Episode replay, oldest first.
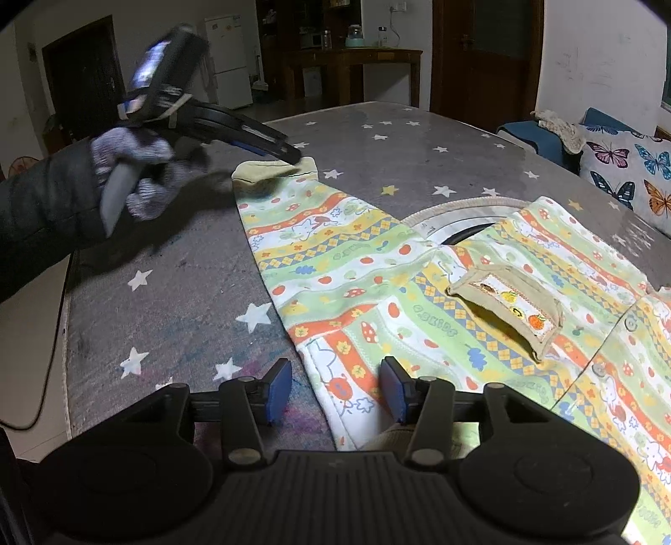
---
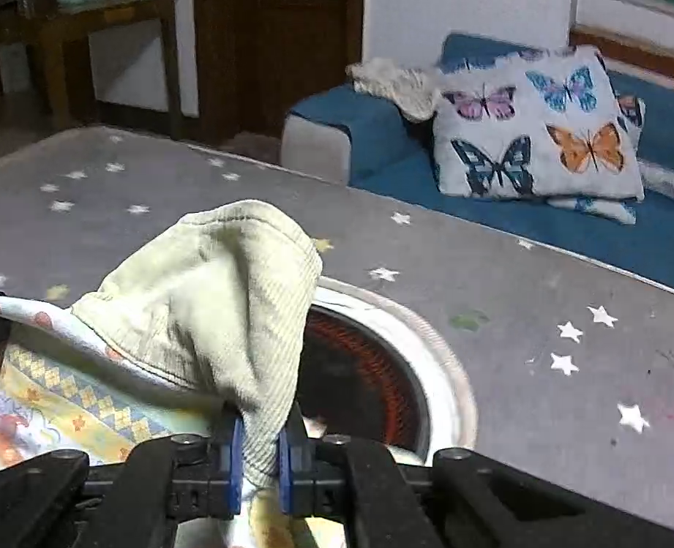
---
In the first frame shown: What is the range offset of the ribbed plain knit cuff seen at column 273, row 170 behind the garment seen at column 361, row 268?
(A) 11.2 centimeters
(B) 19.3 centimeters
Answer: (A)
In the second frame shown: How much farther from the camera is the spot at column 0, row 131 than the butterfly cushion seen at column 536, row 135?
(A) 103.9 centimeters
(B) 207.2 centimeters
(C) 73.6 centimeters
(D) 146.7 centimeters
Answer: (D)
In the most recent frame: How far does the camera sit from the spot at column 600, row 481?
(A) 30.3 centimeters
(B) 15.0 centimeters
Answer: (A)
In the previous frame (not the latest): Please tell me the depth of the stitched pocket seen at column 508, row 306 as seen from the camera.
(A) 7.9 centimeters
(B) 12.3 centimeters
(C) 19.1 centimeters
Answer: (C)
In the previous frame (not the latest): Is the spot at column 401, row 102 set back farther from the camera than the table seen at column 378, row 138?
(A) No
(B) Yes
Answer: (B)
